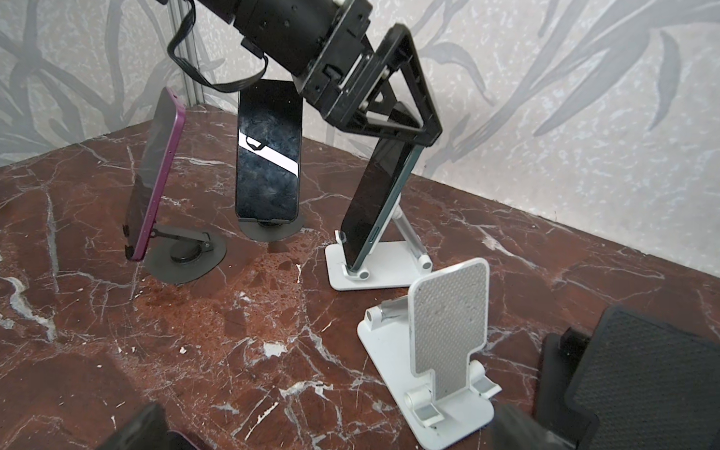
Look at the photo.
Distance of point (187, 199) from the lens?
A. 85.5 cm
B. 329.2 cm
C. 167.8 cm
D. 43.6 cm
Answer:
D
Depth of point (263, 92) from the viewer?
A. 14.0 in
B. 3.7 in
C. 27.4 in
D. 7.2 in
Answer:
A
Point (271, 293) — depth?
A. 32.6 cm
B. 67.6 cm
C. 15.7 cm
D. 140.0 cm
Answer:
A
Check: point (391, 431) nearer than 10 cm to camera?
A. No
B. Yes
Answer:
A
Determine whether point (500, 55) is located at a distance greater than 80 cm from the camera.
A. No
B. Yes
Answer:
A
